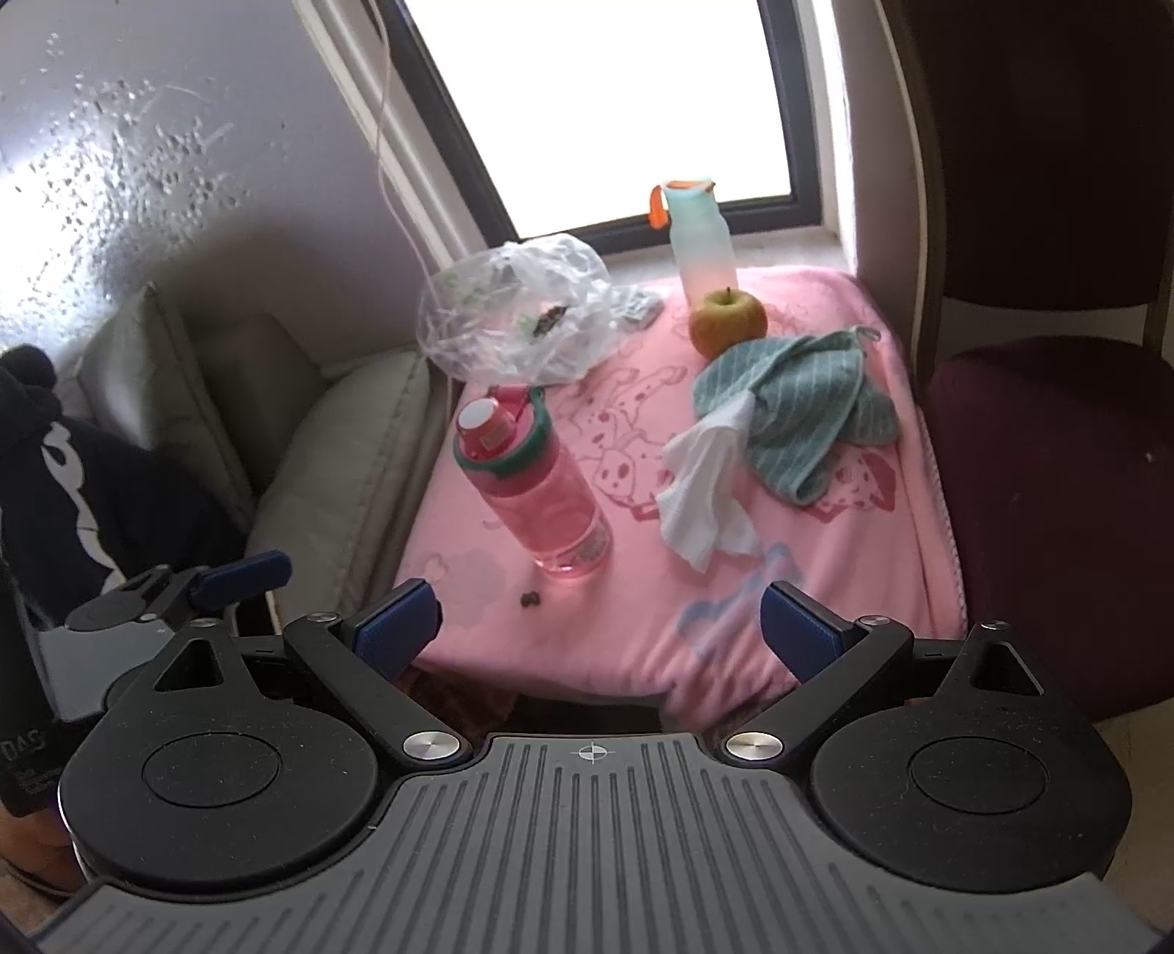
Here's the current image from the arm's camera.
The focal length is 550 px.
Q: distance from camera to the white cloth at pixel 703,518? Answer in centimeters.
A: Somewhere near 43.7 cm.
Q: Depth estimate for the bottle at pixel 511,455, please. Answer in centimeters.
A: Maybe 35.1 cm.
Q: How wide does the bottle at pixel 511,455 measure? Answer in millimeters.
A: It's about 70 mm across.
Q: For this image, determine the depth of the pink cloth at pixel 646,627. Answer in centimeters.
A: Looks like 41.2 cm.
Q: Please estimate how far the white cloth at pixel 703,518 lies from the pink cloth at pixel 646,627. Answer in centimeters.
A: ~9.9 cm
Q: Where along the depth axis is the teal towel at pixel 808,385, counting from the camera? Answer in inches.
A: Estimated at 18.0 in.
